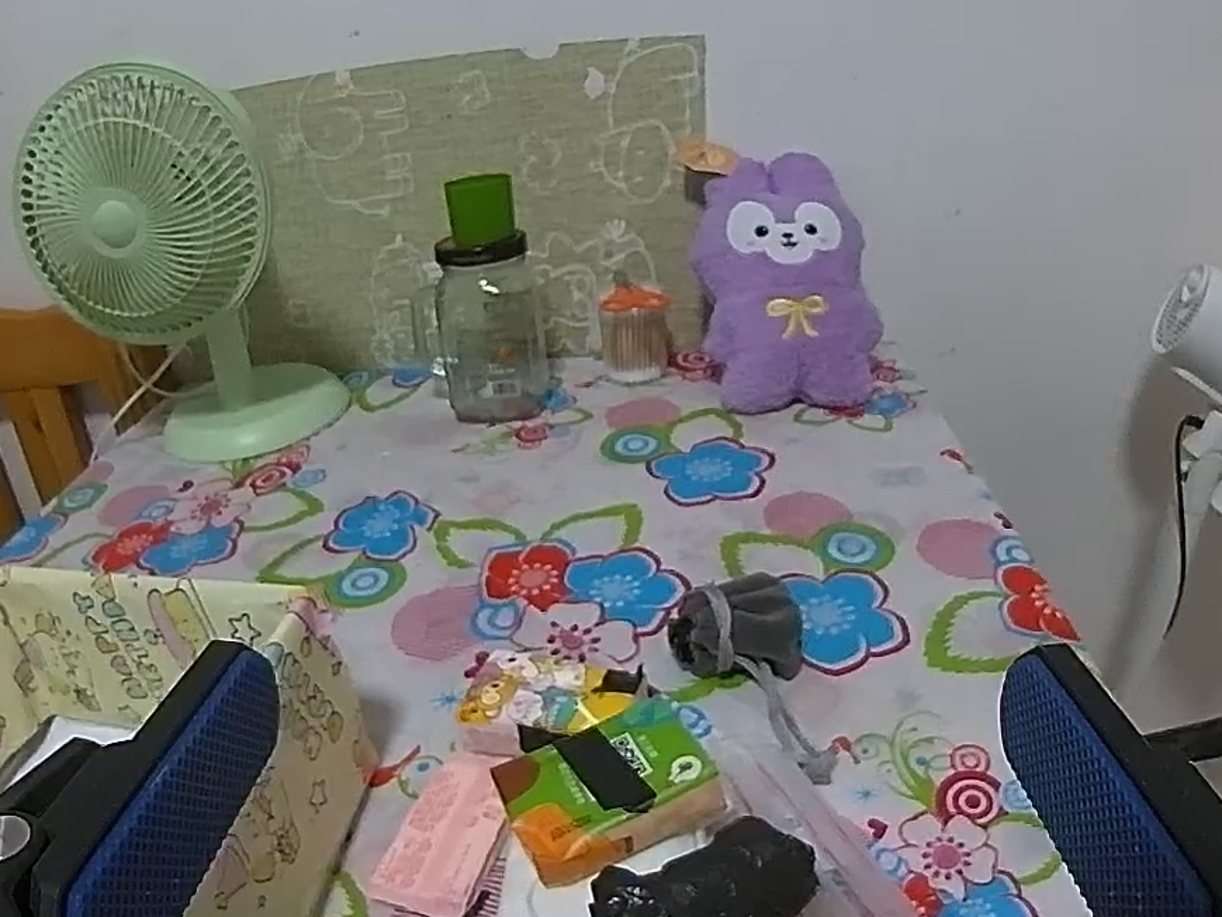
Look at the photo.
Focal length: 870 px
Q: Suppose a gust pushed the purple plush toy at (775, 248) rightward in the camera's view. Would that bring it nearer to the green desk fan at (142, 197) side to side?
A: No.
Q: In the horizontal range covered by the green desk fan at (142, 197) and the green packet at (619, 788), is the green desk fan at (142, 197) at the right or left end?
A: Left.
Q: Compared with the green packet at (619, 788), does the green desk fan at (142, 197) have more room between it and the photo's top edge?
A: No.
